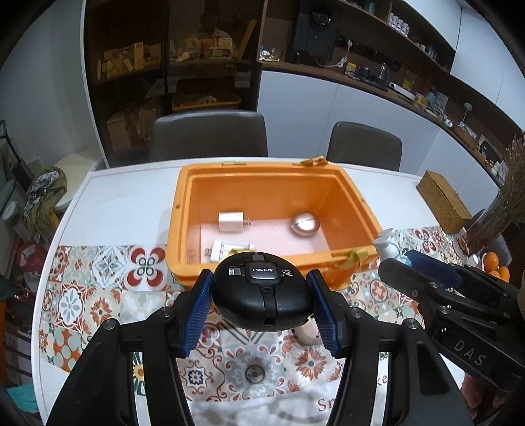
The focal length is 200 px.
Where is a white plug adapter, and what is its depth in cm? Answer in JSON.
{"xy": [231, 222], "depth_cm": 37.1}
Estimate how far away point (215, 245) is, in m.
0.352
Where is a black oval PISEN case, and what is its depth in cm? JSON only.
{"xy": [262, 297], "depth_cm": 9.6}
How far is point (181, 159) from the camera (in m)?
0.582
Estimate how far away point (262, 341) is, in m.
0.280
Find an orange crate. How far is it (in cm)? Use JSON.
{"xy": [184, 197], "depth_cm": 26.4}
